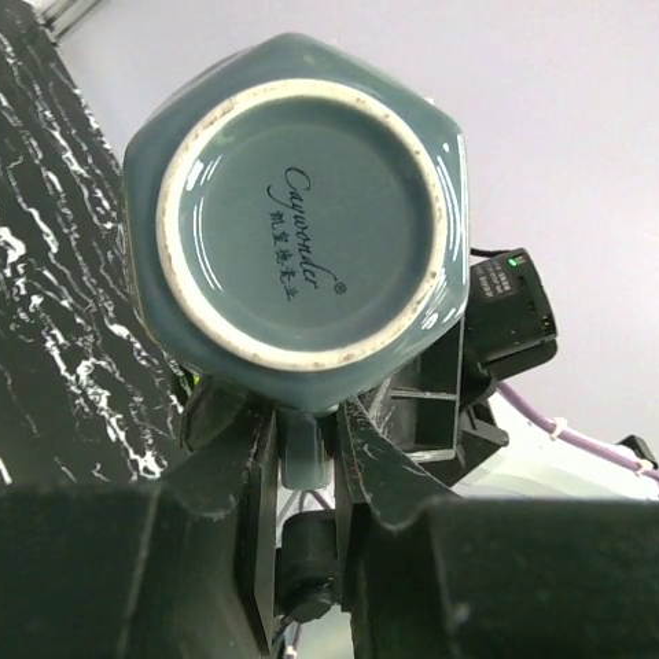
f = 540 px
Is the breadth of the pale grey ceramic mug seen at column 297, row 184 smaller than 0.05m? Return a boolean. Answer: False
How far into the scene is the pale grey ceramic mug seen at column 297, row 184, counting from the camera? Use m. Answer: 0.106
